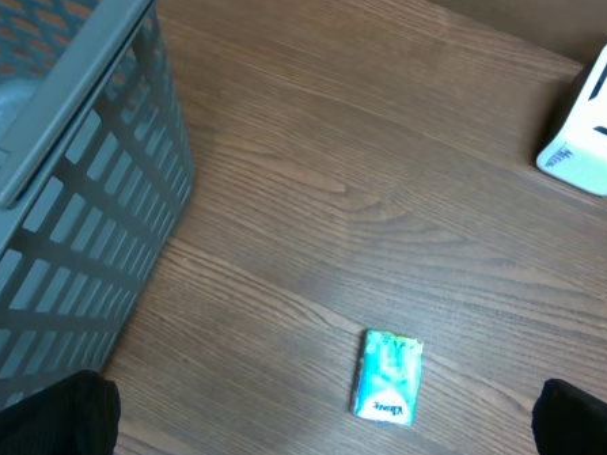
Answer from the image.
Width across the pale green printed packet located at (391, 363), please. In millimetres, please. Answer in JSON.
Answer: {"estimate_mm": 52}
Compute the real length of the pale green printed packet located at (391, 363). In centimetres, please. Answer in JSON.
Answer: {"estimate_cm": 7.4}
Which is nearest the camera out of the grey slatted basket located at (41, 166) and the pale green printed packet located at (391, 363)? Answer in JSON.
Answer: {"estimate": "grey slatted basket"}
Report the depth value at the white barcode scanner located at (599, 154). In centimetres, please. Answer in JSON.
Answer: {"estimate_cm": 41.1}
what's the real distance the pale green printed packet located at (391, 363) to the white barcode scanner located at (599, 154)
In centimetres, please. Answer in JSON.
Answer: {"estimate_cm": 27.6}
